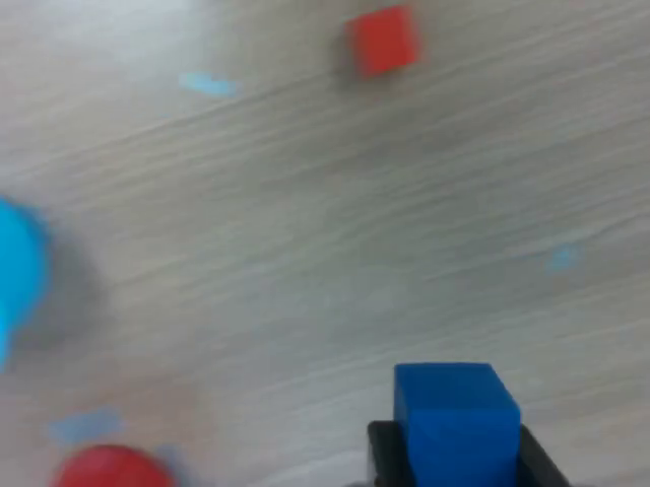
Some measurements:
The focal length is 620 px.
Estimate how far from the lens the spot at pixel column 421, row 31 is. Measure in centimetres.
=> 30.5 centimetres.
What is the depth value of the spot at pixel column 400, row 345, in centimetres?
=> 36.6 centimetres.
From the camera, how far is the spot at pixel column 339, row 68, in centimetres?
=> 31.2 centimetres.
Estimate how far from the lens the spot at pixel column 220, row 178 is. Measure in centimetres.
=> 33.2 centimetres.
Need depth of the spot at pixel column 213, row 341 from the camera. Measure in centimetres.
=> 36.6 centimetres.
